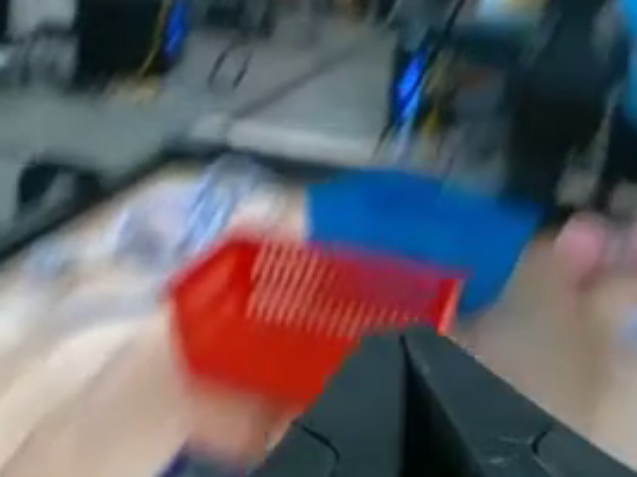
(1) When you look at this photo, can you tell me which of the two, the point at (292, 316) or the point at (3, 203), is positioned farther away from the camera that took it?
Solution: point at (3, 203)
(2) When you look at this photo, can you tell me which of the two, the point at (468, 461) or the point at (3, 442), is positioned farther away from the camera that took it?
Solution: point at (3, 442)
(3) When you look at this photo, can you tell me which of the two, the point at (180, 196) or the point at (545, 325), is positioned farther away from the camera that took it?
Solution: point at (180, 196)
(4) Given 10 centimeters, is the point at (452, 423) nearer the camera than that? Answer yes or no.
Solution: Yes
